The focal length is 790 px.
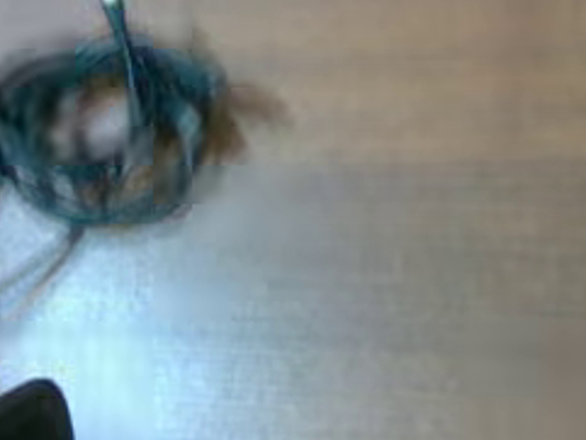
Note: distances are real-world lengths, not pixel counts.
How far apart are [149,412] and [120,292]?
0.180 ft

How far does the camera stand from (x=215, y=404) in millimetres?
326

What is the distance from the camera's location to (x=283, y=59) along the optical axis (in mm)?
382

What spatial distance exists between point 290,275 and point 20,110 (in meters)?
0.167

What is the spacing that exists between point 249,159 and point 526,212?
0.129m

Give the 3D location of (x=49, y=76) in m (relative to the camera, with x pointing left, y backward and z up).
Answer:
(0.115, -0.408, 0.071)

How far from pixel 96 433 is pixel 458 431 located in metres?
0.145

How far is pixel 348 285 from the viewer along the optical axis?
0.323m

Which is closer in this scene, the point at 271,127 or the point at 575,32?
the point at 575,32

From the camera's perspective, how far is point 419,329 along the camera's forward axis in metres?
0.304

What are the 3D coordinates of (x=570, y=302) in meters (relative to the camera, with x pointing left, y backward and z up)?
(-0.103, -0.285, -0.031)

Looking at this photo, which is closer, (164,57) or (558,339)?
(558,339)

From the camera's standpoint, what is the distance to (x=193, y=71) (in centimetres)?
37.2

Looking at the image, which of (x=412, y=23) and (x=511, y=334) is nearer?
(x=511, y=334)

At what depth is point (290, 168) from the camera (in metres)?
0.355

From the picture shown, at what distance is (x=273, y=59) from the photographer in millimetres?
384

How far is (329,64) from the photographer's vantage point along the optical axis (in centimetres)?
37.0

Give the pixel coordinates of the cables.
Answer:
(86, 134)
